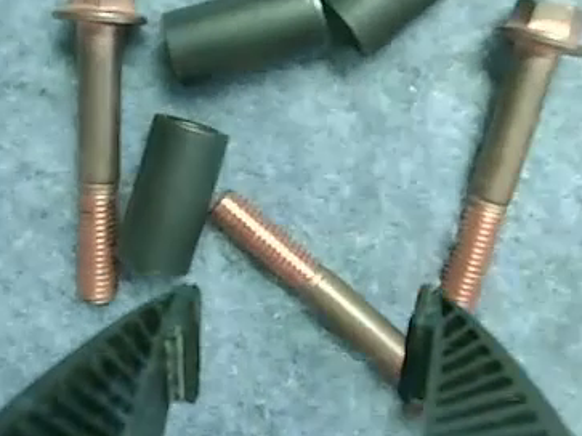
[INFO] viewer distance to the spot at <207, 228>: 17.2 centimeters
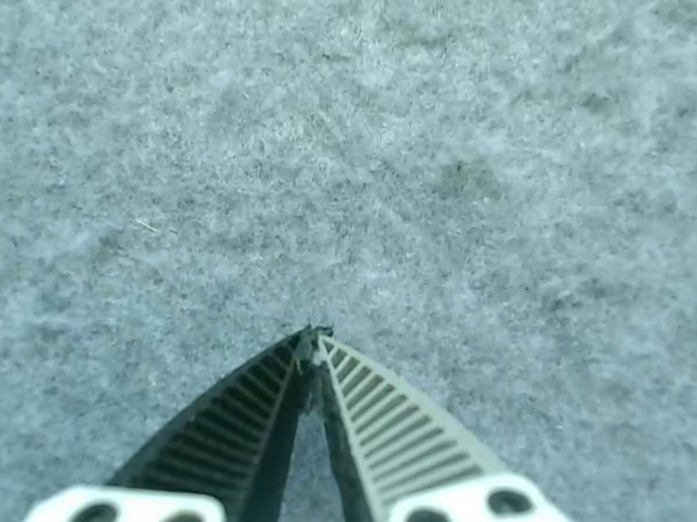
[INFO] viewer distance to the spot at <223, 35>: 15.0 centimeters
